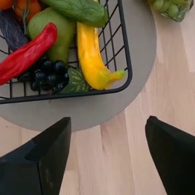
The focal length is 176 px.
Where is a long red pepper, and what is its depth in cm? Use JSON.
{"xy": [22, 54], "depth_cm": 25.4}
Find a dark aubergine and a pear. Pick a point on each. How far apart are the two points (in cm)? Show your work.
Dark aubergine: at (8, 30), depth ~ 28.1 cm
Pear: at (59, 47), depth ~ 28.8 cm
Gap across the image ~ 8.6 cm
Depth gap = 28.8 - 28.1 = 0.7 cm
Distance = sqrt(gap across the image**2 + depth gap**2) = sqrt(8.6**2 + 0.7**2) = 8.6 cm
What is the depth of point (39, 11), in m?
0.287
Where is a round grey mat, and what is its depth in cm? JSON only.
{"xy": [139, 59], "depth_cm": 34.6}
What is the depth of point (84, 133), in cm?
31.5
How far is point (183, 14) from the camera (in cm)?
34.0
